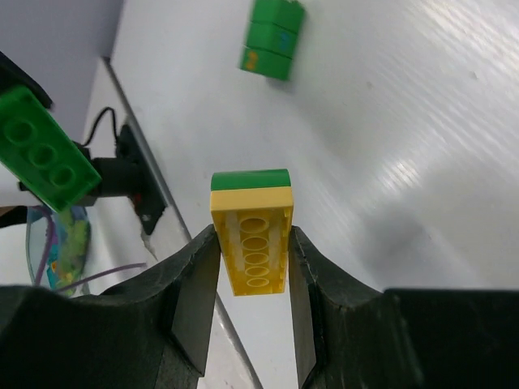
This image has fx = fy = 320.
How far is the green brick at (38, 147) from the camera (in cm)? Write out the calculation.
Actual span ≈ 3.1 cm
Edge pixels: (11, 170), (61, 129)
Span in the image = sqrt((61 - 11)^2 + (170 - 129)^2) = 65 px
Distance = focal length * actual span / span in the image = 320 * 3.1 / 65 = 15.3 cm
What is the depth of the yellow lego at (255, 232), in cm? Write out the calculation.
Actual span ≈ 3.0 cm
Edge pixels: (218, 234), (289, 231)
Span in the image = sqrt((289 - 218)^2 + (234 - 231)^2) = 71 px
Distance = focal length * actual span / span in the image = 320 * 3.0 / 71 = 13.5 cm
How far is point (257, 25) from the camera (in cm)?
25.2
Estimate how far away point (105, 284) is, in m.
0.710
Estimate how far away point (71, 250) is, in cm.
76.7
